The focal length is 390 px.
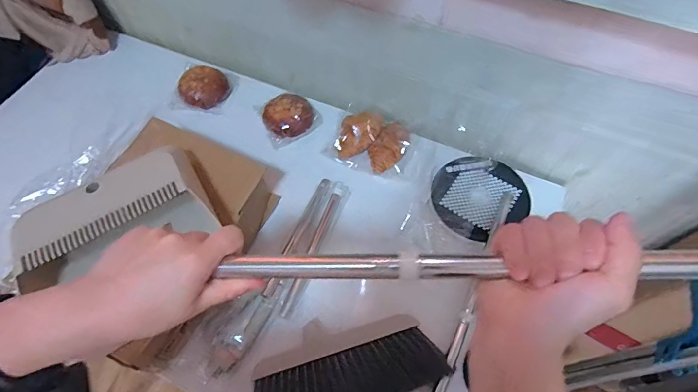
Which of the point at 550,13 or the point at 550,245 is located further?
the point at 550,13

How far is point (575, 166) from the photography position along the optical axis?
71.8 cm

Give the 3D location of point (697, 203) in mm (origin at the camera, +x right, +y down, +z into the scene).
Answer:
(589, 12, 662)

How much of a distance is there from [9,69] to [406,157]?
1.01m

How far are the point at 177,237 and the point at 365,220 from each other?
50.0cm

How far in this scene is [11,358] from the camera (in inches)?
9.70

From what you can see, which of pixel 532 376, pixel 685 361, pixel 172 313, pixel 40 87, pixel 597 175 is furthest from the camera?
pixel 40 87

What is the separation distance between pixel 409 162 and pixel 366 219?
14.0 centimetres

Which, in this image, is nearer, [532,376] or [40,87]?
[532,376]

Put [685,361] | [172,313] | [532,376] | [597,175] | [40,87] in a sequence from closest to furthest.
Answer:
[532,376], [172,313], [685,361], [597,175], [40,87]

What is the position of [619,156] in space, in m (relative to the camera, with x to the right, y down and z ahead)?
(0.454, -0.067, 0.657)

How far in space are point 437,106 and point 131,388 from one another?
2.239 ft

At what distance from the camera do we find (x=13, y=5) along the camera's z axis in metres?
0.94

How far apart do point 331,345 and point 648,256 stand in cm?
47.4

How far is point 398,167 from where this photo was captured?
0.77 meters

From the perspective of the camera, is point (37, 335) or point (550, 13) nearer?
point (37, 335)

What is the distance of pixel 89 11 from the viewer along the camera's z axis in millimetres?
895

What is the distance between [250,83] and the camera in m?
0.89

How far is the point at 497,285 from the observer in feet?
0.87

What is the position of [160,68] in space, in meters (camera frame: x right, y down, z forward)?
(-0.485, -0.328, 1.007)

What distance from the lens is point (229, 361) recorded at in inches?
23.49

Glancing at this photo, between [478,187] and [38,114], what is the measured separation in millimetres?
1006

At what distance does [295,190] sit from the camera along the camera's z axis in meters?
0.76
